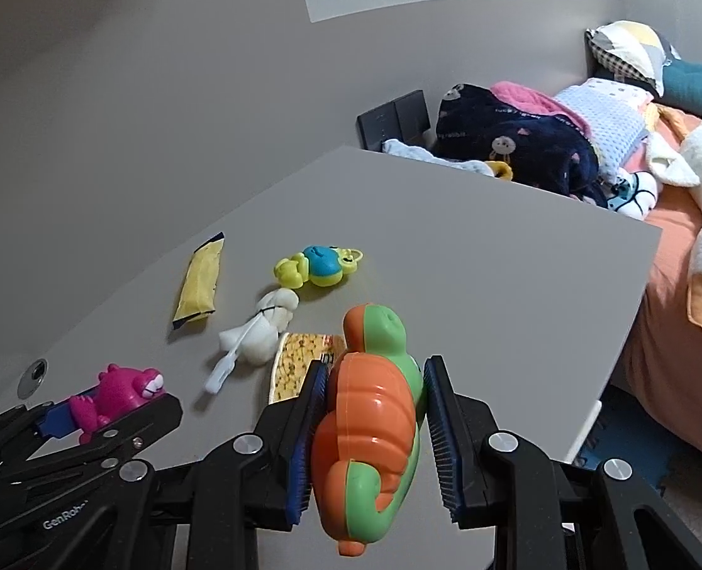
**The spot at (423,264) — depth?
1. 52.4 centimeters
2. 23.1 centimeters
3. 15.3 centimeters
4. 34.8 centimeters**
4. 34.8 centimeters

**At what distance from the camera does the spot at (477,111) appear?
1. 36.8 centimeters
2. 60.9 centimeters**
2. 60.9 centimeters

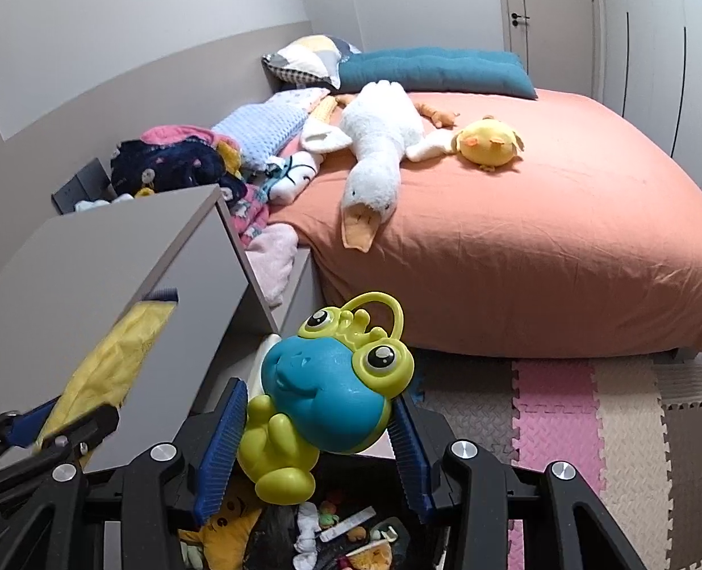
**The spot at (467,562) — depth?
1. 2.2 centimeters
2. 1.1 centimeters
3. 4.2 centimeters**
3. 4.2 centimeters

**At what distance from the camera does the spot at (134,374) appear?
1. 16.6 centimeters
2. 7.8 centimeters**
1. 16.6 centimeters

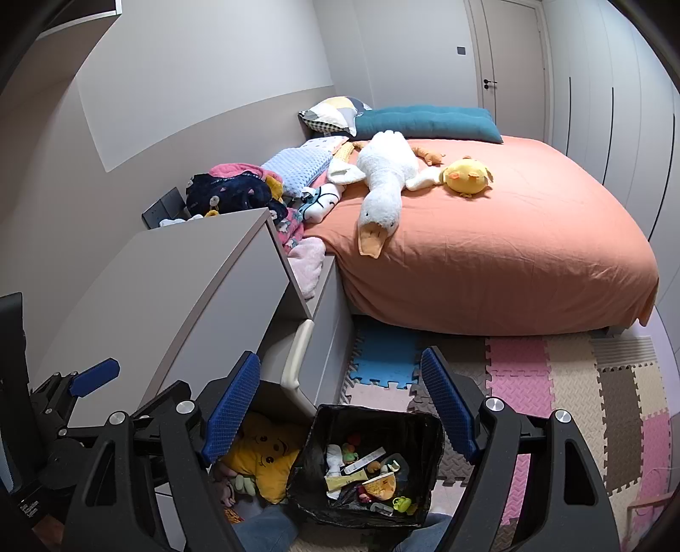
**The spot at (313,145) — depth?
1. 145.9 centimeters
2. 311.7 centimeters**
1. 145.9 centimeters

**At what distance from the camera does the spot at (546,175) appear?
1. 11.1 centimeters
2. 22.8 centimeters
3. 46.6 centimeters
4. 95.6 centimeters**
4. 95.6 centimeters

